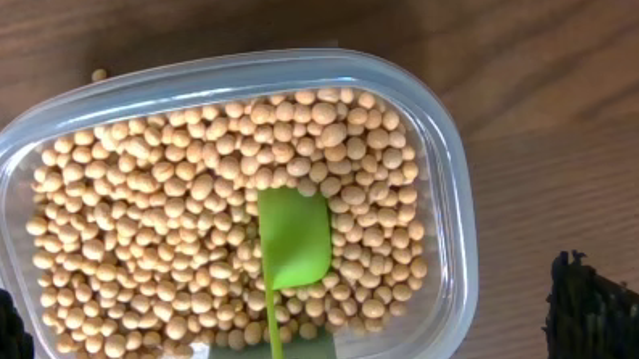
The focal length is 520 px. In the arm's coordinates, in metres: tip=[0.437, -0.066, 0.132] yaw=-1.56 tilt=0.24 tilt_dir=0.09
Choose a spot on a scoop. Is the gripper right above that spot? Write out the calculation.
Scoop: pixel (293, 214)
Spot straight below the gripper: (274, 196)
Error right in the image ≈ 0.006 m
Error up in the image ≈ -0.006 m
Image right, in the arm's axes = (cos(yaw), sin(yaw)) = (cos(-1.56), sin(-1.56)) = (0.011, -1.000)
Image up, in the arm's axes = (-sin(yaw), cos(yaw)) = (1.000, 0.011)
Move = error right × image right + error up × image up = 0.006 × (0.011, -1.000) + (-0.006) × (1.000, 0.011) = (-0.006, -0.006) m
Target = tip + move = (0.437, -0.066) + (-0.006, -0.006) = (0.431, -0.072) m
Length of the move = √((-0.006)² + (-0.006)²) = 0.008 m
Lined up (within 0.02 m)? 0.008 < 0.02, so yes
